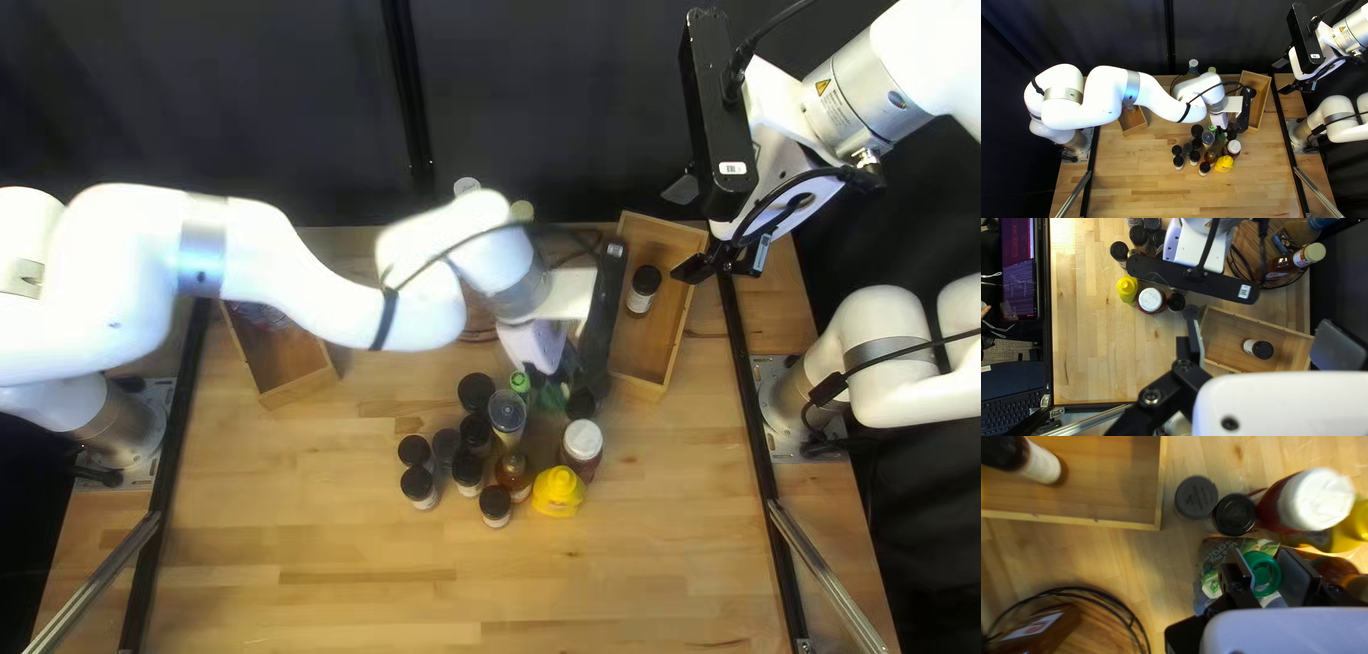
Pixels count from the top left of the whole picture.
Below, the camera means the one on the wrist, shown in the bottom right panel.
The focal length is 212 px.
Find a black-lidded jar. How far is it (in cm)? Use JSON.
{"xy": [1235, 515], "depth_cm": 21.9}
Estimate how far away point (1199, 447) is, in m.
0.312
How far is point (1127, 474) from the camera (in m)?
0.307
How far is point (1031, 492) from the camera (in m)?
0.308
